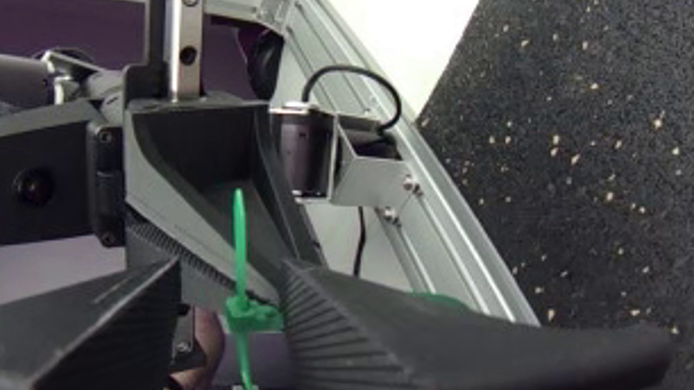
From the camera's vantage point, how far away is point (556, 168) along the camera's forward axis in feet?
1.150

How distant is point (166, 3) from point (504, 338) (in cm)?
15.2

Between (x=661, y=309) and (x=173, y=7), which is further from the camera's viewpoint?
(x=661, y=309)

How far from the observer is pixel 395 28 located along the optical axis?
550 mm

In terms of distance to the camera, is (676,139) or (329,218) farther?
(329,218)

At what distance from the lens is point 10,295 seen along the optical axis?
1189mm

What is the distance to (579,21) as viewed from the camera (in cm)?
32.9

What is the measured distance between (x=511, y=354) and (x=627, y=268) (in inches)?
11.55

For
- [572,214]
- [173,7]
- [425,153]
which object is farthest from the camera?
[425,153]

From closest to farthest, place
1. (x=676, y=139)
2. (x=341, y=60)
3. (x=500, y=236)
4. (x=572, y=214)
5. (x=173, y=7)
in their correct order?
(x=173, y=7) → (x=676, y=139) → (x=572, y=214) → (x=500, y=236) → (x=341, y=60)

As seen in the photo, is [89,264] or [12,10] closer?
[89,264]

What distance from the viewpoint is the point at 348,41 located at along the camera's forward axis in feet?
1.982

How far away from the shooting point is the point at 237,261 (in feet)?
0.399

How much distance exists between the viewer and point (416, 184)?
0.452 meters

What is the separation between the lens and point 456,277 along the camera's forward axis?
402mm

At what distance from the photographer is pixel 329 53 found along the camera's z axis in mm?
618

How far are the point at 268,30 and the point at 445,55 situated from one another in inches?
16.66

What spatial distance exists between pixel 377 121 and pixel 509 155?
0.499ft

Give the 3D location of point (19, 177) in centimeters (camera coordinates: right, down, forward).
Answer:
(-11.7, -0.4, 15.9)

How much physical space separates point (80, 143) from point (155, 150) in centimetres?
5.0

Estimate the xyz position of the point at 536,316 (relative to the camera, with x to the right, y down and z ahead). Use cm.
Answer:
(14.2, 9.0, 35.7)

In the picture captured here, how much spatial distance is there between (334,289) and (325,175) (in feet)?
1.165

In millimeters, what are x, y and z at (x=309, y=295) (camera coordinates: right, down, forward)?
(-6, 17, 87)
